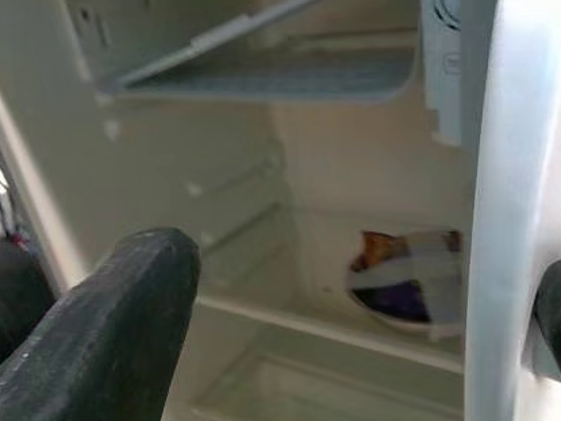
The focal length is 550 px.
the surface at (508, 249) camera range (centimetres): 8.4
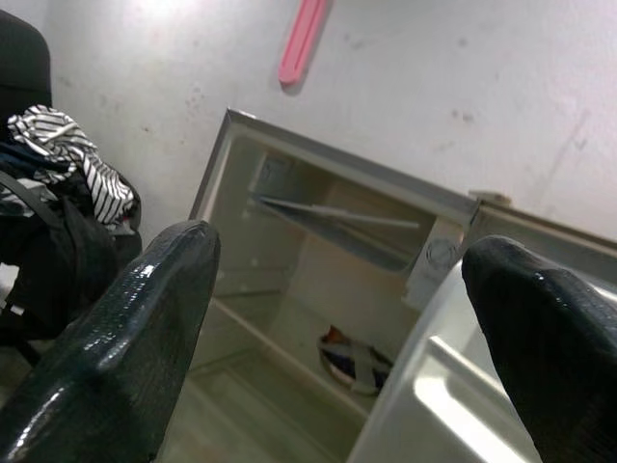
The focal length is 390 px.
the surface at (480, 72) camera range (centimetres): 85.7
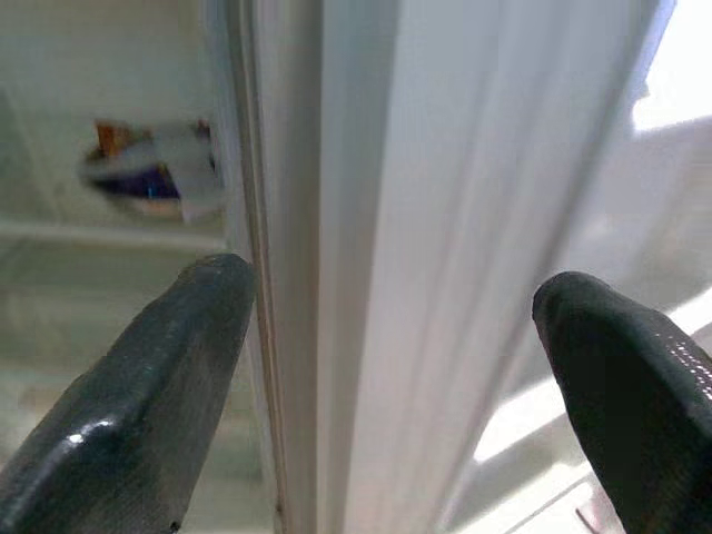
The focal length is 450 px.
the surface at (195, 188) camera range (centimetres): 34.1
